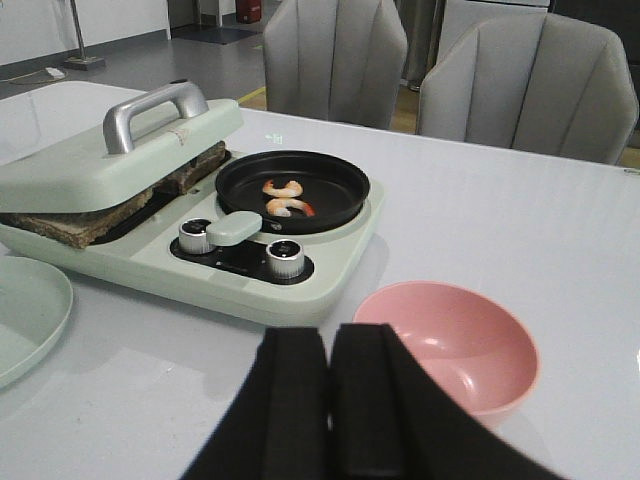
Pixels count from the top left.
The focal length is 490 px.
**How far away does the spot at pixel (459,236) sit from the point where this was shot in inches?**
Approximately 23.3 in

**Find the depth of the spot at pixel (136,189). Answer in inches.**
Approximately 16.8 in

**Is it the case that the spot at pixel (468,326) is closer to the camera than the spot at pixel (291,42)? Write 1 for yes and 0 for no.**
1

